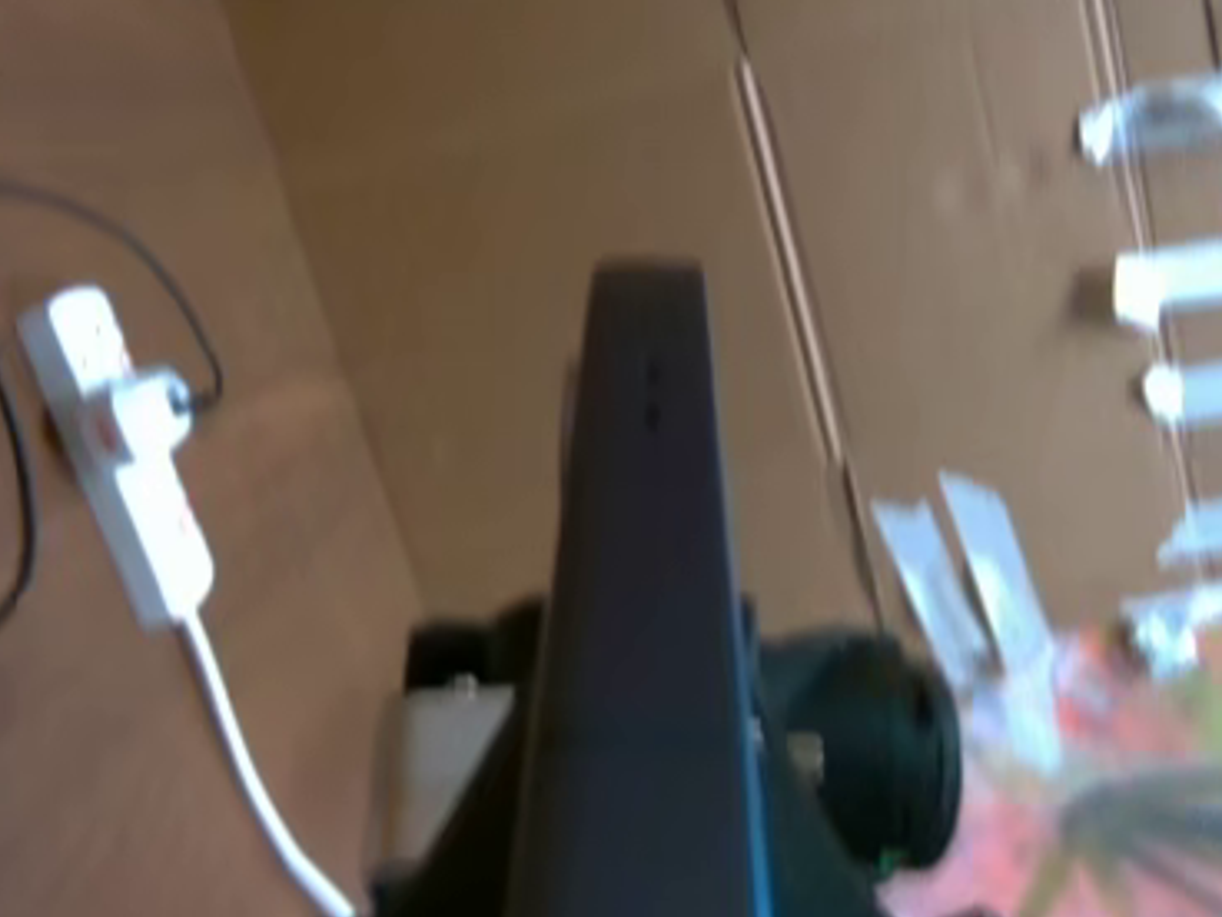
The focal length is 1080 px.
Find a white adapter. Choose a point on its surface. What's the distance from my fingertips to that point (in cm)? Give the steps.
Where the fingertips would meet: at (646, 722), depth ≈ 9.5 cm
White adapter: at (117, 407), depth ≈ 61.1 cm
Ahead = object depth − fingertip depth = 61.1 − 9.5 = 51.6 cm
Right of the fingertips ≈ -30.6 cm
Down from the fingertips ≈ 0.4 cm
Total distance = √(ahead² + right² + down²) = √(51.6² + (-30.6)² + 0.4²) = 60.0 cm
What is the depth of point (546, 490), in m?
1.042
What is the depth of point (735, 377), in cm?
100.2
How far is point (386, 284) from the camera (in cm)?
101.0
